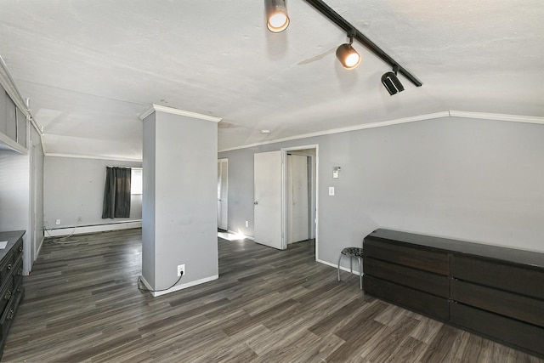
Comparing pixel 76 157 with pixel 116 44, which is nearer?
pixel 116 44

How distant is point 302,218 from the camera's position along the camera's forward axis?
5.32 m

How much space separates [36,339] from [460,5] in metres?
3.74

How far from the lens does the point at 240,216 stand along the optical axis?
5.79m

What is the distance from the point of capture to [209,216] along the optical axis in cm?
324

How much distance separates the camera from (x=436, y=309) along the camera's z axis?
237cm

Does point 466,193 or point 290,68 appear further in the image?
point 466,193

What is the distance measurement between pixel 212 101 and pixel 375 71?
164cm

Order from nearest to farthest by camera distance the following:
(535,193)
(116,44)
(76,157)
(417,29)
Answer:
(417,29) → (116,44) → (535,193) → (76,157)

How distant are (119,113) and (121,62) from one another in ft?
5.14

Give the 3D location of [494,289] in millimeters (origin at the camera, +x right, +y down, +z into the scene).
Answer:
(1972, 958, 2072)

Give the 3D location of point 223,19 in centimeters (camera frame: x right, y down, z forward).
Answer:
(-25, -85, 122)

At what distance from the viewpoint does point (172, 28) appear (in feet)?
4.25

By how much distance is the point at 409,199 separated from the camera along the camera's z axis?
3.05 meters

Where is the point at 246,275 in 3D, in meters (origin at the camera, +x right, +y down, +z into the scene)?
(-0.37, 1.40, 3.46)

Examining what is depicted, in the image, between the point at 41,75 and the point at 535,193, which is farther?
the point at 535,193

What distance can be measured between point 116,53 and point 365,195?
3.27 meters

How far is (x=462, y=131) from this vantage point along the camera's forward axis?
2.64m

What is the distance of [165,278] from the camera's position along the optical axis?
113 inches

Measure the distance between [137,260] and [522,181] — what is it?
5.42m

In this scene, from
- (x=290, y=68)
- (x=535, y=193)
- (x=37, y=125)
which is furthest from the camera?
(x=37, y=125)

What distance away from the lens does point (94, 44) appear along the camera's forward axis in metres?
1.45

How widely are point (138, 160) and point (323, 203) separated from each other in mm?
5880
